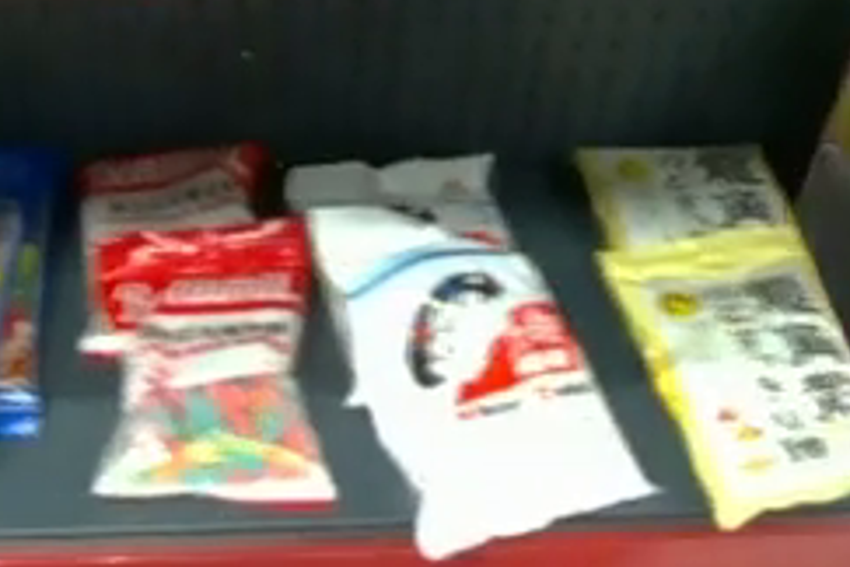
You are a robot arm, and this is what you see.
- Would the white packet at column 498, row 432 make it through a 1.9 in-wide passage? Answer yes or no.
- No.
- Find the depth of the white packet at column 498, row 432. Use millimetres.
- 591 mm.
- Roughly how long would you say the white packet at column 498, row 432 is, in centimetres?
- 17.2 cm.
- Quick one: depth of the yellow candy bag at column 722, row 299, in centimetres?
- 67.2 cm.
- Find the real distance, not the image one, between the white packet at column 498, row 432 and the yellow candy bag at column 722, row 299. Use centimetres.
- 18.0 cm.
